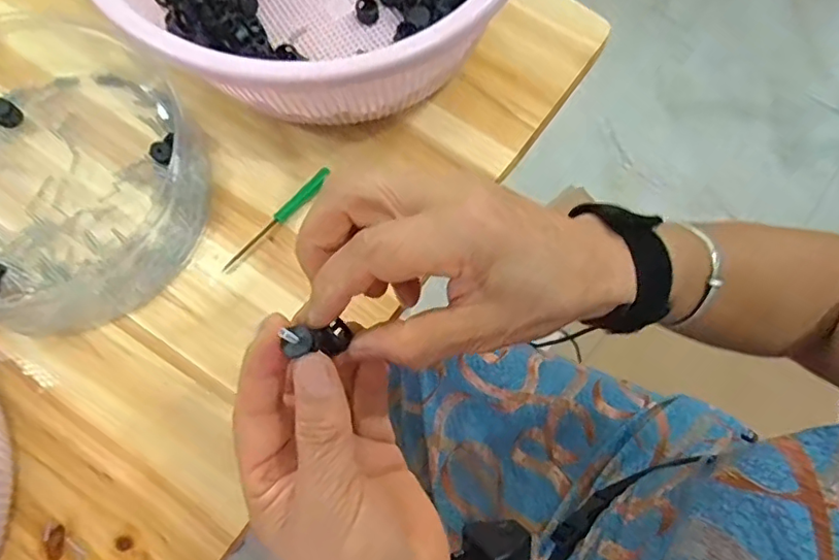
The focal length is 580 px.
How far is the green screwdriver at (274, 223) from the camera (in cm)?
39.4
